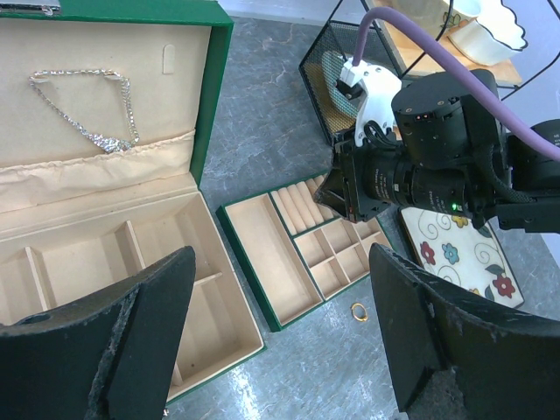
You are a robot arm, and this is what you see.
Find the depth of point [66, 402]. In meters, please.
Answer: In camera coordinates, point [66, 402] has a depth of 0.066m.
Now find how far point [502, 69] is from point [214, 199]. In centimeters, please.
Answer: In the real scene, point [214, 199] and point [502, 69] are separated by 48.7cm, point to point.
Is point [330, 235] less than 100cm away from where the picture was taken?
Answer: Yes
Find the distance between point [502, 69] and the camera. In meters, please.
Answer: The camera sees point [502, 69] at a depth of 0.531m.
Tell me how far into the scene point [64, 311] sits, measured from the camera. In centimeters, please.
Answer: Relative to the camera, point [64, 311] sits at a depth of 8.2cm.
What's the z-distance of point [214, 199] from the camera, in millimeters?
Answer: Point [214, 199] has a depth from the camera of 418mm.
